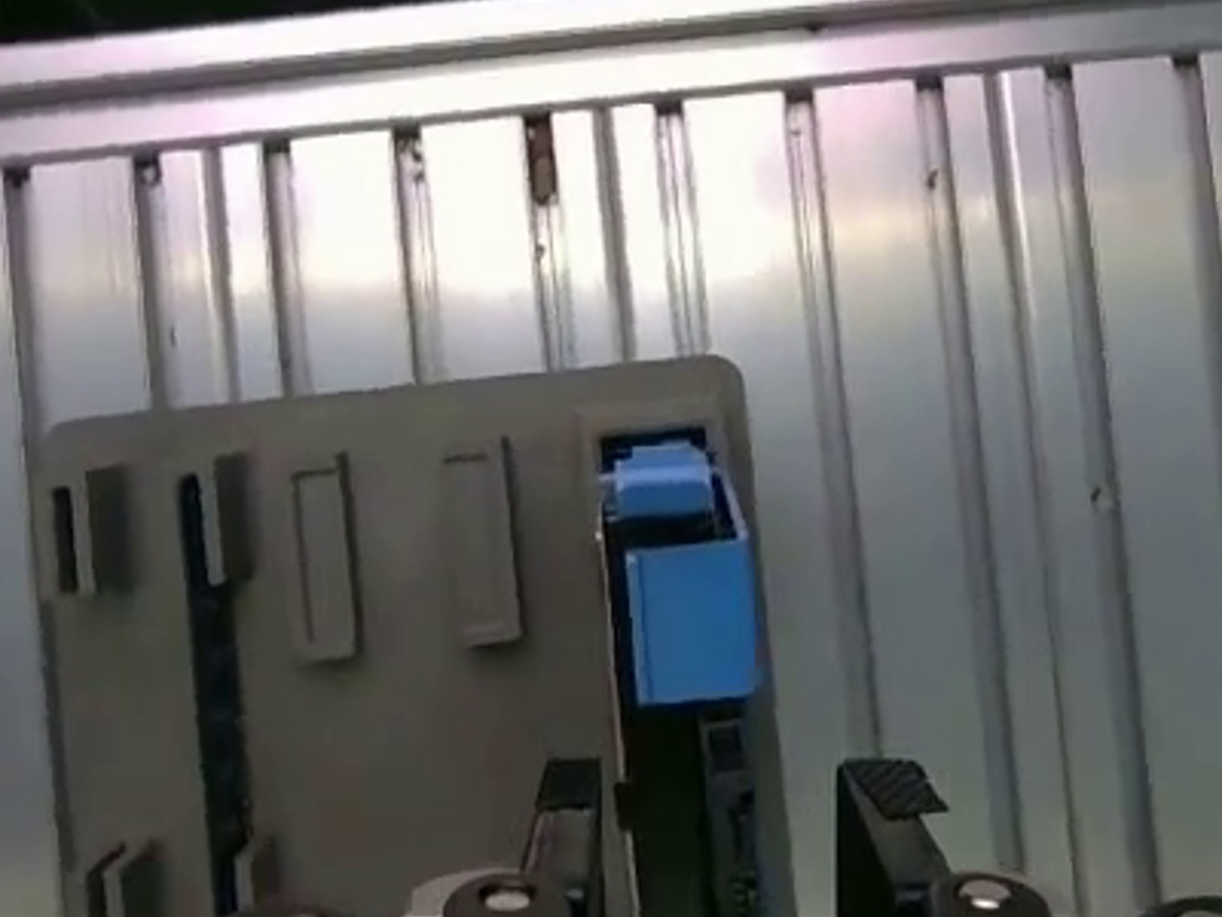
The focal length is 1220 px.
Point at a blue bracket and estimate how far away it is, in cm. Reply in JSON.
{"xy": [695, 597], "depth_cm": 20.4}
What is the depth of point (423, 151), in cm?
36.9
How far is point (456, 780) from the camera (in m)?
0.350
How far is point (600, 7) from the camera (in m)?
0.368
